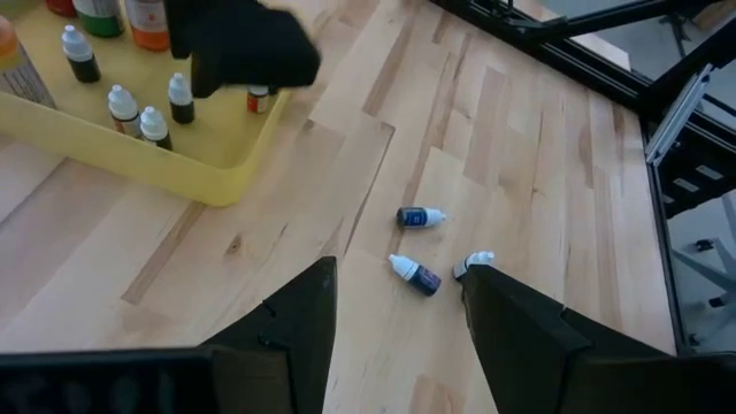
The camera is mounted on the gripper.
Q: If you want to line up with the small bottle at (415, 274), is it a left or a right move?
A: Right
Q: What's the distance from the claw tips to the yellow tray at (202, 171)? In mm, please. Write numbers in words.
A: One hundred ninety-seven millimetres
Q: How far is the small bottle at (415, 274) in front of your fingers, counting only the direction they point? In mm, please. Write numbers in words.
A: One hundred eighty-two millimetres
